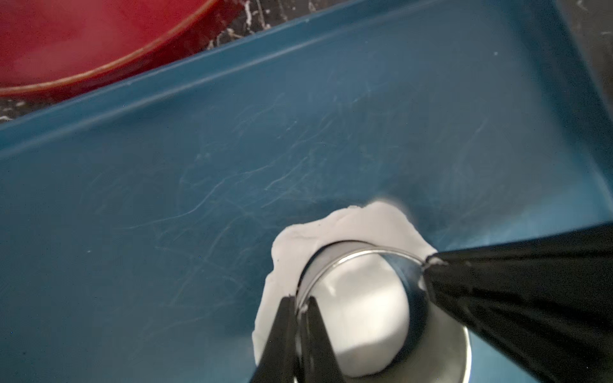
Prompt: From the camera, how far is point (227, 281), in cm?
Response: about 11.1 cm

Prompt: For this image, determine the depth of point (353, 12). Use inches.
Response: about 4.8 in

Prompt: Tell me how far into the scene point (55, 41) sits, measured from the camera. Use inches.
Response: about 4.7 in

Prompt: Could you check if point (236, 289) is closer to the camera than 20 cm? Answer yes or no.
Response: yes

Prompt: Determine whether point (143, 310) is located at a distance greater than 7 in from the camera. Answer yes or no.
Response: no

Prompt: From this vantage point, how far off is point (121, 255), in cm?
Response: about 11.2 cm

